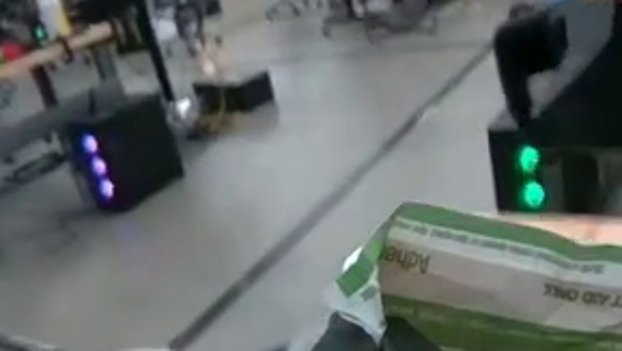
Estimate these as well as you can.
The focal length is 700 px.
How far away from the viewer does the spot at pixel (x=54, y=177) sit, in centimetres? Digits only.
415
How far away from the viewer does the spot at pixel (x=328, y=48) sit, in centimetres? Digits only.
552
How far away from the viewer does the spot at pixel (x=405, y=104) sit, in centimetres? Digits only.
408
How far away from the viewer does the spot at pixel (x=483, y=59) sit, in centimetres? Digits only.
445
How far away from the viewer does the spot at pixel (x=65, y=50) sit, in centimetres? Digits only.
352
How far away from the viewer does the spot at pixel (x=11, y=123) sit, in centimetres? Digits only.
349
